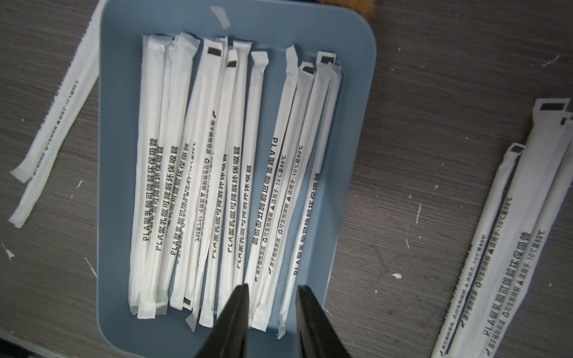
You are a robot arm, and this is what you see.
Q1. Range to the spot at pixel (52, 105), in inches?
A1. 7.9 inches

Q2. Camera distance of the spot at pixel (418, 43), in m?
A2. 0.153 metres

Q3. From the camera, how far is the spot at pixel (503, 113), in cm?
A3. 15.3 centimetres

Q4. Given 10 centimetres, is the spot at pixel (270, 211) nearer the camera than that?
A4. Nope

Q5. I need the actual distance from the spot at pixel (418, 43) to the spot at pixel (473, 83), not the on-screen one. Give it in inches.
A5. 2.0 inches

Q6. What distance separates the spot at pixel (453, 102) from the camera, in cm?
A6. 15.6 centimetres

